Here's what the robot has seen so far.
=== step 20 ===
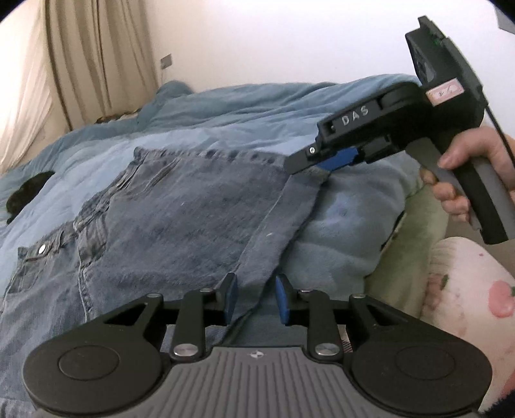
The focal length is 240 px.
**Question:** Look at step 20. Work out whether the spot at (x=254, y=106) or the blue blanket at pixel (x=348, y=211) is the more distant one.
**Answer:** spot at (x=254, y=106)

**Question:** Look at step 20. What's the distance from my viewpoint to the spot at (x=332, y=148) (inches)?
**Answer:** 7

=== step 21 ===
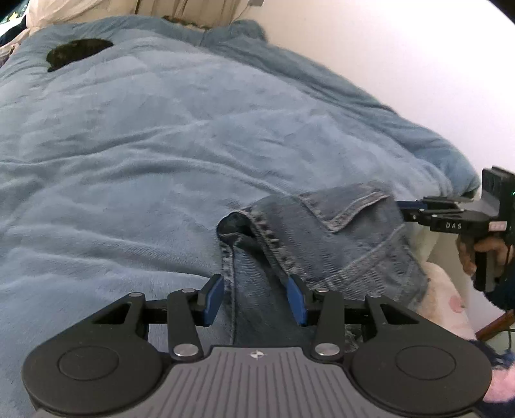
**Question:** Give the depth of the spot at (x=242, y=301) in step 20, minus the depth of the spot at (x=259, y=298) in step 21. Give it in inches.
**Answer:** -1

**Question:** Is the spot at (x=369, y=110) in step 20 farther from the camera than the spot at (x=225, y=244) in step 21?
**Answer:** no

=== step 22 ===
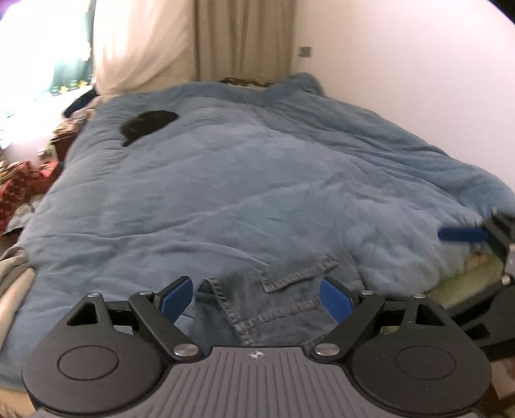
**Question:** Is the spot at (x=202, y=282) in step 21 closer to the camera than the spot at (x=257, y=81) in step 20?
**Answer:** yes

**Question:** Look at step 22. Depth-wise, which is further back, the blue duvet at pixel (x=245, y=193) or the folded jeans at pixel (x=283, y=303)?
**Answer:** blue duvet

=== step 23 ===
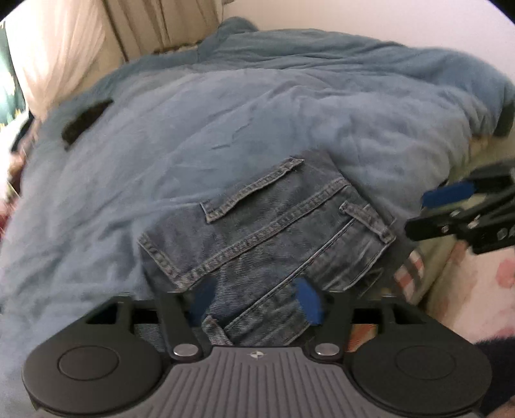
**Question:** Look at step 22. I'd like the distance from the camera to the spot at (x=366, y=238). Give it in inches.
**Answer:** 16

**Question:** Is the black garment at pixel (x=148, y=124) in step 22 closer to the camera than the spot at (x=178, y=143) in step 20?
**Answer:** no

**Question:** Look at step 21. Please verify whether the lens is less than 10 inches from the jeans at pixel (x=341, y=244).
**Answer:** yes

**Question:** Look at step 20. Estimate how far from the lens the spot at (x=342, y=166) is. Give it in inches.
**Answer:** 9

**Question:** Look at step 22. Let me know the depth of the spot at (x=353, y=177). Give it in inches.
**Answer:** 25

